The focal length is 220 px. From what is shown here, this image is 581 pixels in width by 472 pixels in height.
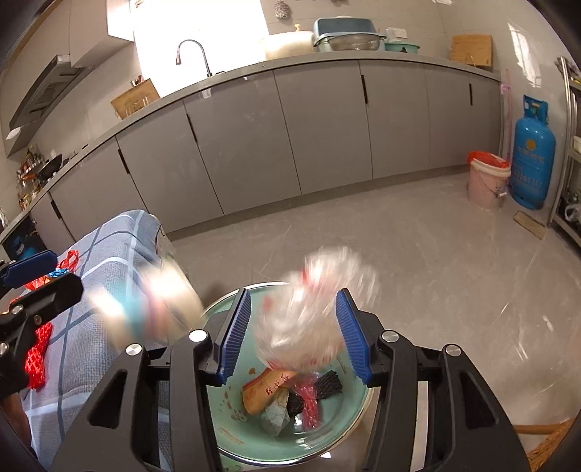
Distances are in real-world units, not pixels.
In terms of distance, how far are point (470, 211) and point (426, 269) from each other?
523 mm

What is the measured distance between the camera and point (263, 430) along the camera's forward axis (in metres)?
0.267

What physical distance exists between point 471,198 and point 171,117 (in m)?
1.584

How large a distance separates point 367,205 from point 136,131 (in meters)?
1.238

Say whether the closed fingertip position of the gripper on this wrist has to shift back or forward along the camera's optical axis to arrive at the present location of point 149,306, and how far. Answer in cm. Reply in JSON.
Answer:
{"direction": "forward", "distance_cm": 10.9}

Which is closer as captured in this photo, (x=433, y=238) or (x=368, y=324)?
(x=368, y=324)

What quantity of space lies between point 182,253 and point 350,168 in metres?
1.011

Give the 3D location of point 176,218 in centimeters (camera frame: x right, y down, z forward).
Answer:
(-63.6, -11.5, 113.0)

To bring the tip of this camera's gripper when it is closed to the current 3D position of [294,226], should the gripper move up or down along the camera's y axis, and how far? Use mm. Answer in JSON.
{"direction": "up", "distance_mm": 98}

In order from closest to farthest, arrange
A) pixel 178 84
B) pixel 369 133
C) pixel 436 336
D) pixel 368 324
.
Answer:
pixel 368 324
pixel 436 336
pixel 369 133
pixel 178 84

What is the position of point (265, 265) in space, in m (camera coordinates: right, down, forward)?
(-0.104, 0.113, 0.921)

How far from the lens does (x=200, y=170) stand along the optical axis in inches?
39.38

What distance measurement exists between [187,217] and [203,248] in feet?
0.660

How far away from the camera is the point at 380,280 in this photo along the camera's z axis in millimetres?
730

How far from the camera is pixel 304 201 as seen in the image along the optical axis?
1.189 m

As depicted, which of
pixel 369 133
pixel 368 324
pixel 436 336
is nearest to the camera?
pixel 368 324

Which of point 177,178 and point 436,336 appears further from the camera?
point 177,178

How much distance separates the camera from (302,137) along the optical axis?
3.209 ft

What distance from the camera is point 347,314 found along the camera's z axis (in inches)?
3.86

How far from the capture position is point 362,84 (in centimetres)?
83.7

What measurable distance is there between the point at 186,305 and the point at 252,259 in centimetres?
63.7

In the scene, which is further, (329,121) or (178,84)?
(178,84)

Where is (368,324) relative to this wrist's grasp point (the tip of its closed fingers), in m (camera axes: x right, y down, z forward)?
(0.031, 0.000, -0.044)

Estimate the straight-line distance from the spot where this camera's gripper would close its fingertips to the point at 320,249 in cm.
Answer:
80.6

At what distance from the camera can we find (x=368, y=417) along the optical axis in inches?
15.14

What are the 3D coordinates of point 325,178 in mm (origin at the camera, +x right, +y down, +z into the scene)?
(177, -309, 1120)

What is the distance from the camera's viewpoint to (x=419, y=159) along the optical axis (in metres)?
1.094
